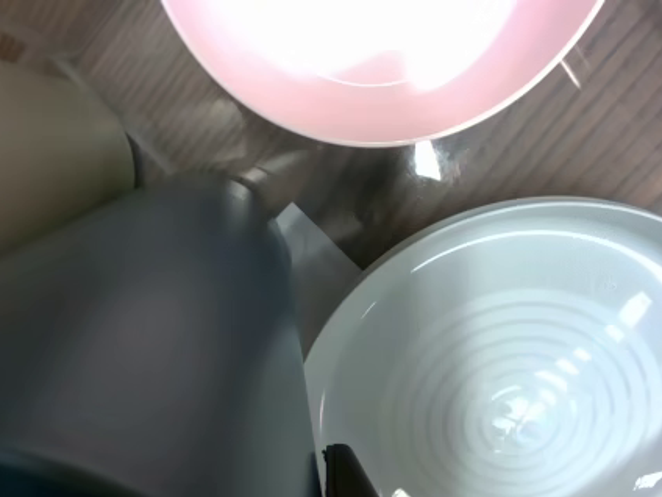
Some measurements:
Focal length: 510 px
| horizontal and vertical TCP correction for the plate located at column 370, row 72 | 19 mm right and 60 mm up |
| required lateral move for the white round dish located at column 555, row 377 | Right |
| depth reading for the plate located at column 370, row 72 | 181 mm |
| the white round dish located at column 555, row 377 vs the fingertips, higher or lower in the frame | Higher |
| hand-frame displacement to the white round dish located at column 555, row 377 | 98 mm right, 54 mm down and 99 mm forward |
